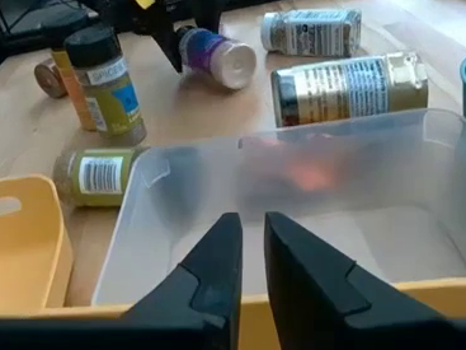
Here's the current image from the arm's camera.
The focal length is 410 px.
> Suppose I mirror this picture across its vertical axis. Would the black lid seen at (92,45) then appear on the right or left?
right
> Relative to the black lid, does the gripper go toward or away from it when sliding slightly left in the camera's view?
toward
